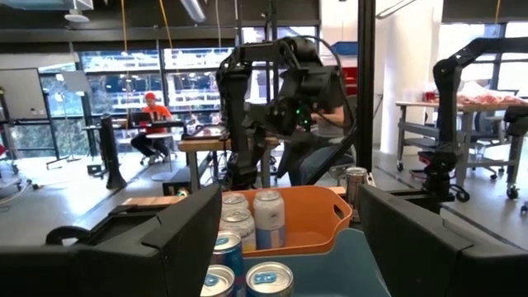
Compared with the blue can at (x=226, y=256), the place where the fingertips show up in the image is higher.
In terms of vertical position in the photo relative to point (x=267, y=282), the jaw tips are further up.
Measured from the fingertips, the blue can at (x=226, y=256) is 28.9cm away.
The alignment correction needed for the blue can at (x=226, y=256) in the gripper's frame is 6.5cm to the left and 20.3cm down.
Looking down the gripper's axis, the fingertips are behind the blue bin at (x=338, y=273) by 25.0cm.
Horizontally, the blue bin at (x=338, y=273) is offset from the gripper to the right.
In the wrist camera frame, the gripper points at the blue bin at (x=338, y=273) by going down.
